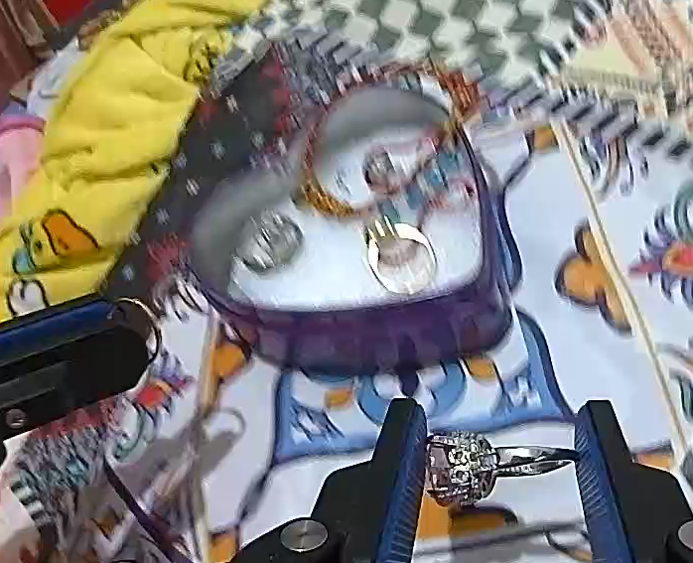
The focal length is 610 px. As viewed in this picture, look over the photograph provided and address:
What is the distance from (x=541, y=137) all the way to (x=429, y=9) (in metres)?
0.10

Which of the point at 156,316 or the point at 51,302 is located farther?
the point at 51,302

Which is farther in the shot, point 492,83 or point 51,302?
point 51,302

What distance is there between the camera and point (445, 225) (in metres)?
0.18

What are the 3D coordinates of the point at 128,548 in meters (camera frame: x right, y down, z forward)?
(-0.075, 0.085, 0.179)

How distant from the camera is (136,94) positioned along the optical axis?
1.542 ft

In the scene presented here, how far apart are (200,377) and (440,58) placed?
16.6cm

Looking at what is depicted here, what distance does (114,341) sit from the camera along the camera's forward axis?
13.8 centimetres

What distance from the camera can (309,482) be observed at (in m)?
0.17

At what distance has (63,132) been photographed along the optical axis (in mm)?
488

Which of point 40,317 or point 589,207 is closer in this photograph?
point 40,317

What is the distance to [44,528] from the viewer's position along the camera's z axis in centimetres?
23.2

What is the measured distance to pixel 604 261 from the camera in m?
0.18

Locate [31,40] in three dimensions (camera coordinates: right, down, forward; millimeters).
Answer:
(-931, -651, 1481)

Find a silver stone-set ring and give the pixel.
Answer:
(483, 461)

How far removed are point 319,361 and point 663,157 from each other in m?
0.14

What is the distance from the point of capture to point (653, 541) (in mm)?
70

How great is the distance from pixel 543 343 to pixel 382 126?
92 mm
